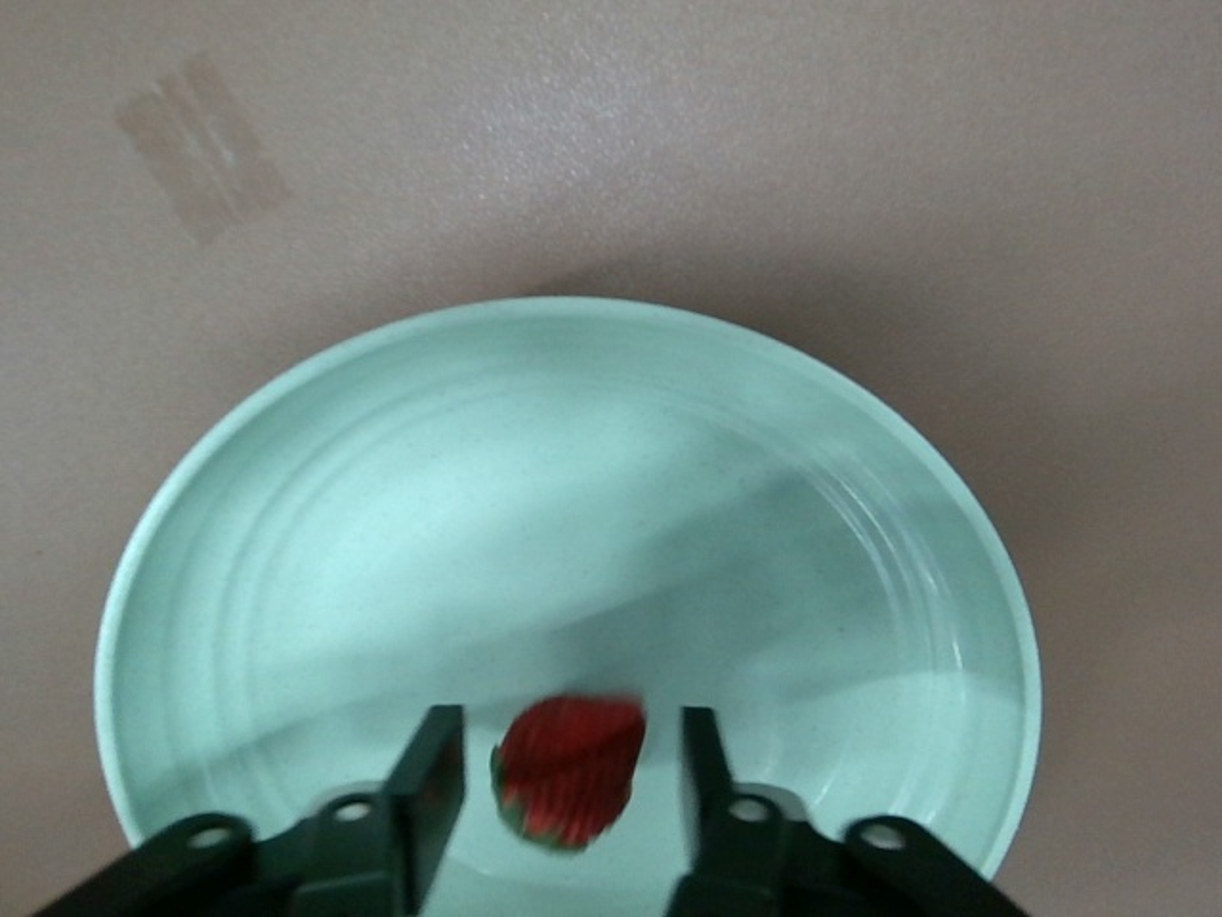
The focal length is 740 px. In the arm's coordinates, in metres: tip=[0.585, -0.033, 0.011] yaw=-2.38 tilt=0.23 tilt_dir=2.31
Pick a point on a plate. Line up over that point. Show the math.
Plate: at (573, 459)
Going straight down, the gripper lands at: (570, 746)
Offset right in the image ≈ 0.003 m
Offset up in the image ≈ 0.062 m
Image right, in the arm's axes = (cos(yaw), sin(yaw)) = (cos(-2.38), sin(-2.38)) = (-0.724, -0.690)
Image up, in the arm's axes = (-sin(yaw), cos(yaw)) = (0.690, -0.724)
Move = offset right * image right + offset up * image up = 0.003 * (-0.724, -0.690) + 0.062 * (0.690, -0.724) = (0.041, -0.047) m
Target = tip + move = (0.585, -0.033) + (0.041, -0.047) = (0.626, -0.080) m
Distance to move = sqrt(0.041^2 + (-0.047)^2) = 0.062 m
Already lined up (within 0.02 m)? 0.062 >= 0.02, so no
